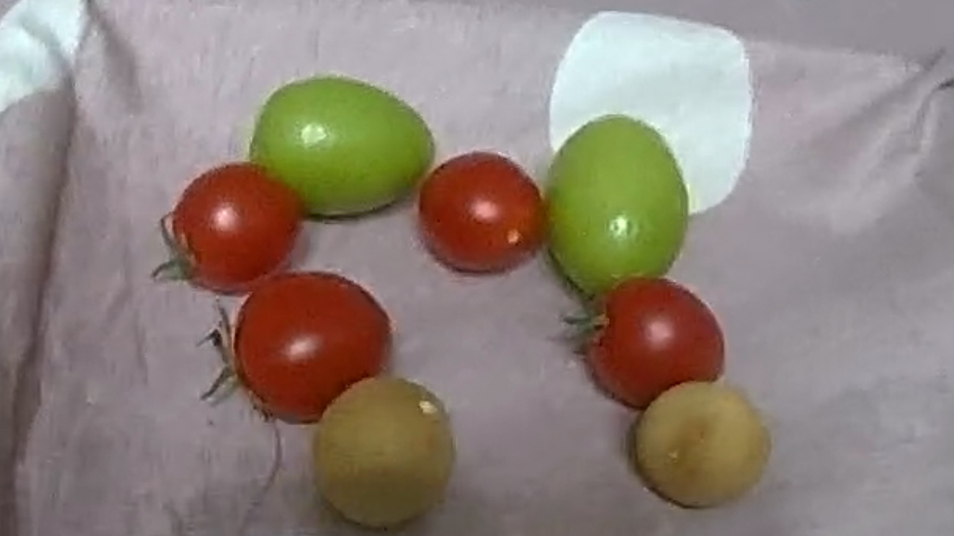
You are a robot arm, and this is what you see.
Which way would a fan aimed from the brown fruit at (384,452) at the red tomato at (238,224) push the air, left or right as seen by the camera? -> left
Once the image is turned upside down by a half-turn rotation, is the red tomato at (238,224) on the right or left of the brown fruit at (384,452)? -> right
